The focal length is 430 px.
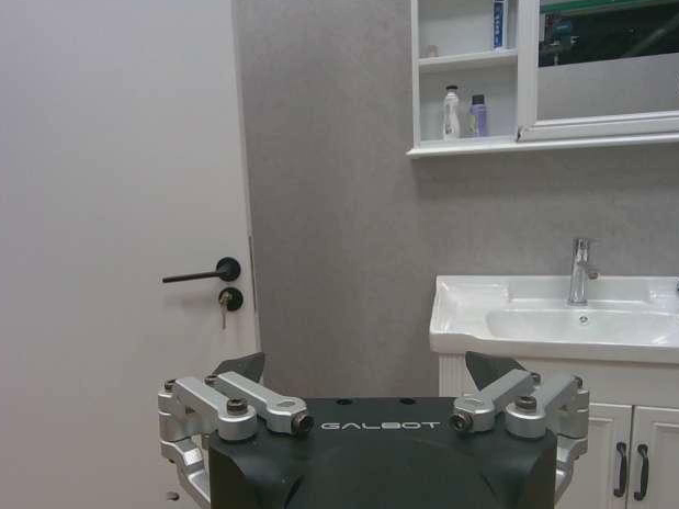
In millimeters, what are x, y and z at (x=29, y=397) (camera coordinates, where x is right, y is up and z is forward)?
(-696, -322, 958)

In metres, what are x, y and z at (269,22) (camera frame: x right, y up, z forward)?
(-0.222, 0.735, 1.368)

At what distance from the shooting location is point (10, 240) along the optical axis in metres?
0.90

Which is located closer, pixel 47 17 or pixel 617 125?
pixel 47 17

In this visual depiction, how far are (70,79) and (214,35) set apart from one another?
0.30 m

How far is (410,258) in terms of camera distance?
1372 millimetres

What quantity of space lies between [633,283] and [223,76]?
120.2 cm

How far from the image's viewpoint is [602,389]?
0.86 meters

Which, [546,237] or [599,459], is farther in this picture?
[546,237]

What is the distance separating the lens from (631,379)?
2.753 ft

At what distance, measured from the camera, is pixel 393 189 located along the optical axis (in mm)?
1354

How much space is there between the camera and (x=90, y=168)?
2.907 feet

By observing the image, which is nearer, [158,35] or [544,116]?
[158,35]

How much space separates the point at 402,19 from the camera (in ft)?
4.17

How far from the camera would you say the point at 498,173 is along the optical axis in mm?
1271

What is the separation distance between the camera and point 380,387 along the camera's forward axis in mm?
1464

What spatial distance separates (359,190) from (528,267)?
1.866 feet

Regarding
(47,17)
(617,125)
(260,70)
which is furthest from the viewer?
(260,70)

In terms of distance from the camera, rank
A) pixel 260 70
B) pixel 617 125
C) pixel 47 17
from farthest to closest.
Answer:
1. pixel 260 70
2. pixel 617 125
3. pixel 47 17

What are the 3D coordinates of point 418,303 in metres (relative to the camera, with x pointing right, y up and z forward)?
(0.255, -0.158, 1.388)

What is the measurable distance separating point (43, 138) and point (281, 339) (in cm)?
93.0

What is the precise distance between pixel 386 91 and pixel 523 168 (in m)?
0.47

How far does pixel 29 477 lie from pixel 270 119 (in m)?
1.16
